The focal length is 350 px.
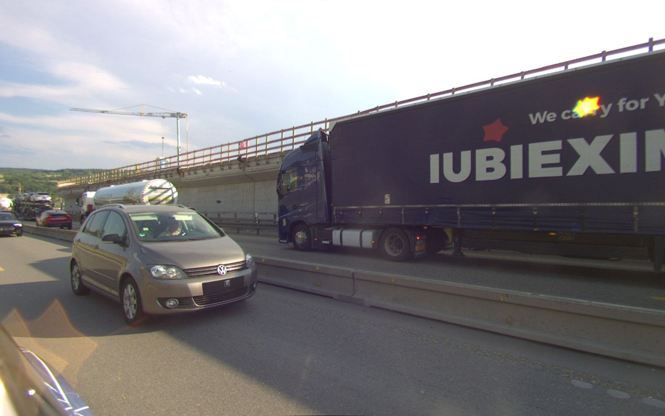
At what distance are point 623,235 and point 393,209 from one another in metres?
4.74

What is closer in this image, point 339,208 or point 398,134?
point 398,134

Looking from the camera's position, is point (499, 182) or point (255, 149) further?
point (255, 149)

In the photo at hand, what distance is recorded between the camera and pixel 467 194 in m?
7.96

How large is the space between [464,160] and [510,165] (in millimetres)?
975

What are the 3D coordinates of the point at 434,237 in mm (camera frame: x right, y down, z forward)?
(2761, 780, 8873)

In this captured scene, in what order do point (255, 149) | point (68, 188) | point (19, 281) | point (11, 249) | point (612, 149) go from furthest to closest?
point (68, 188), point (255, 149), point (11, 249), point (19, 281), point (612, 149)

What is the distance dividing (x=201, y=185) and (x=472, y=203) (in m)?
26.9

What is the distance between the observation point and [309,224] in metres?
12.4

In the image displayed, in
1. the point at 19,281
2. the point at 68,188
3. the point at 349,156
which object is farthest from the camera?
the point at 68,188

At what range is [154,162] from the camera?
35446 mm

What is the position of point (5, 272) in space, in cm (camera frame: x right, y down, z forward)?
(-811, 161, 870)

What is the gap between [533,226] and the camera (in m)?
7.12

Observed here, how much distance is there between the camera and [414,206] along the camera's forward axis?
8790 mm

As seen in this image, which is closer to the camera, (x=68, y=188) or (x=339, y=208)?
(x=339, y=208)

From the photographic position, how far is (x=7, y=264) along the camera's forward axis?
1006 centimetres

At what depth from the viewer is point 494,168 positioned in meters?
7.59

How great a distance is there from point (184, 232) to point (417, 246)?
5.52 m

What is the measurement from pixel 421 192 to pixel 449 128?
163 cm

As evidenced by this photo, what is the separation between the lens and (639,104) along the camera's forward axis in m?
6.01

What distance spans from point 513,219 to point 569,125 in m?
2.06

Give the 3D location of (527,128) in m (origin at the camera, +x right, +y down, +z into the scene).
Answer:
(4.14, -1.57, 7.16)

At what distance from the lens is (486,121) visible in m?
7.69
